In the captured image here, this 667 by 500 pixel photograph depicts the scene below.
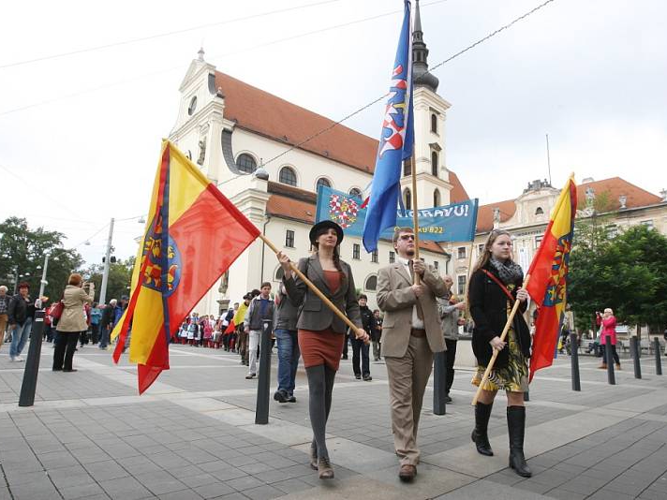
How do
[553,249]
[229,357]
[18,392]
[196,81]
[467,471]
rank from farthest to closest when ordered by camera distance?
[196,81] → [229,357] → [18,392] → [553,249] → [467,471]

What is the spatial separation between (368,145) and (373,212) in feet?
161

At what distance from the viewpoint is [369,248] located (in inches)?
187

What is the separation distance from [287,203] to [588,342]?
23.7 meters

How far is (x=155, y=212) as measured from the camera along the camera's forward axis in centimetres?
420

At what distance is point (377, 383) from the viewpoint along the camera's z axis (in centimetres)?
902

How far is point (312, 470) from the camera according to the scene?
346cm

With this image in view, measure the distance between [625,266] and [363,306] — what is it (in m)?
21.1

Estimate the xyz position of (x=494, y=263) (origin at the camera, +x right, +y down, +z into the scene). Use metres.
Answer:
(1.46, 0.12, 4.05)

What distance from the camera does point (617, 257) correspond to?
26427 mm

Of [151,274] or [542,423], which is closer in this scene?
[151,274]

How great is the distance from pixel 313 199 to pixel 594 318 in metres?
22.9

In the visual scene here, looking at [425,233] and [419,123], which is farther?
[419,123]

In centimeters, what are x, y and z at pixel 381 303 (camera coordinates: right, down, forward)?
(41, 46, 383)

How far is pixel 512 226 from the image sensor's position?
180ft

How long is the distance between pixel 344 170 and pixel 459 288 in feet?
71.7

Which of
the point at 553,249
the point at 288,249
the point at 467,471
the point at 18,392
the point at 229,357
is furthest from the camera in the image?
the point at 288,249

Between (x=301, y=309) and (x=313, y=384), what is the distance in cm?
65

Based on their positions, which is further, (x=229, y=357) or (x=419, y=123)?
(x=419, y=123)

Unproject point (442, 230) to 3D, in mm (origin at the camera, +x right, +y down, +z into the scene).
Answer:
(2447, -432, 10052)

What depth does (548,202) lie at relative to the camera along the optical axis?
51980mm

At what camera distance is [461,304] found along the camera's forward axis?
16.7 ft

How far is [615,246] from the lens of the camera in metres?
27.6
